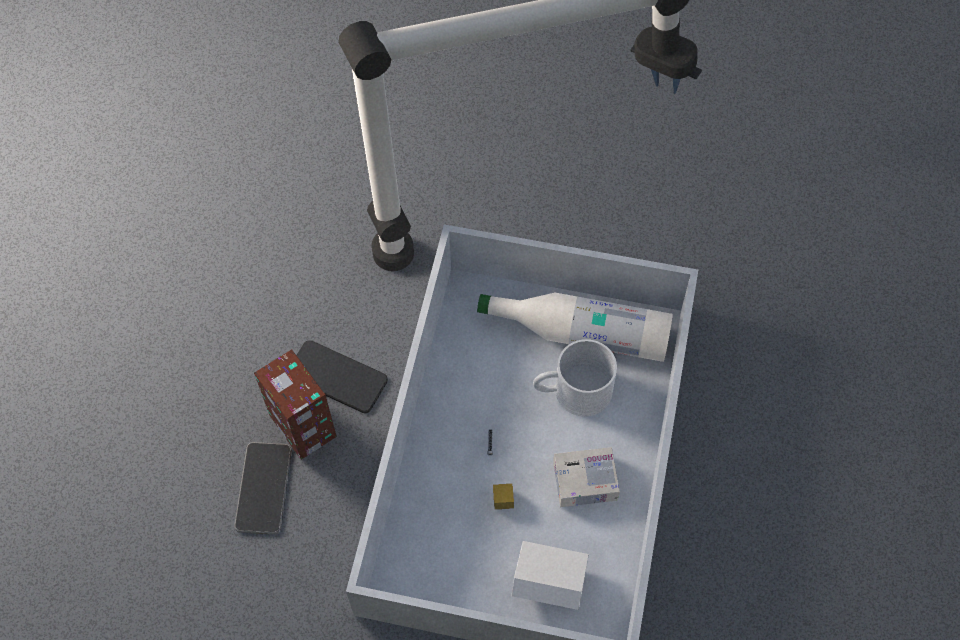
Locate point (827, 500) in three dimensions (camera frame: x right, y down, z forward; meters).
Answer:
(0.519, 0.270, 2.023)

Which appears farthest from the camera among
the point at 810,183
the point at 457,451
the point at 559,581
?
the point at 810,183

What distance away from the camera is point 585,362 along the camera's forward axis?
83.28 inches

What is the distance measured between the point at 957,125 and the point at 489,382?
3.103ft

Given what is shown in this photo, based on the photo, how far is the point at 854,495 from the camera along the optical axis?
202.6 centimetres

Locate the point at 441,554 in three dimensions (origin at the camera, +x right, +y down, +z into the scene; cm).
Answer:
(-5.7, 34.4, 198.7)

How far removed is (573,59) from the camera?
2415 mm

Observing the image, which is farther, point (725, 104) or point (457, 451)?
point (725, 104)

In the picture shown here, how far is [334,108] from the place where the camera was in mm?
2371

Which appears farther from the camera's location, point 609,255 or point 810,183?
point 810,183

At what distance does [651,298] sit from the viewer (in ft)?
7.08

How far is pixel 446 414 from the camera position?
6.864 feet

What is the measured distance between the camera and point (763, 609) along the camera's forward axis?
6.388ft

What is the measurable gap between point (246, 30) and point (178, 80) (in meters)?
0.16

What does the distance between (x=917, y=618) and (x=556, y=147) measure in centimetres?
95.9

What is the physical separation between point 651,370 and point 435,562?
0.46 metres

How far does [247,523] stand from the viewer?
6.586ft
